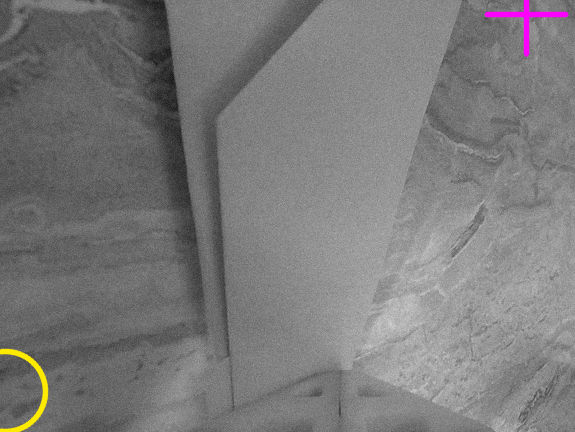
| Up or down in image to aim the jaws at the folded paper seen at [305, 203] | up |
